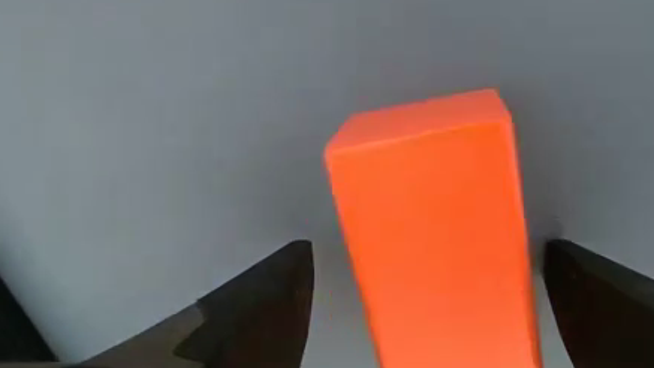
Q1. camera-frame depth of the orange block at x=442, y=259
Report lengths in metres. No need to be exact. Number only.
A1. 0.08

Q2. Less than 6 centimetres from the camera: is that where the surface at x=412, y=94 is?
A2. No.

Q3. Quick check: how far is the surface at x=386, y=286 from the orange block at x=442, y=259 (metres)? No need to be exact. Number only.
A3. 0.01

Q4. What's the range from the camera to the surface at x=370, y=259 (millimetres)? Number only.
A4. 87

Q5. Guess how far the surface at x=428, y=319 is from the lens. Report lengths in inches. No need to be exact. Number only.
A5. 3

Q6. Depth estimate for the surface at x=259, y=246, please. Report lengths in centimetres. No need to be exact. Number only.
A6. 12

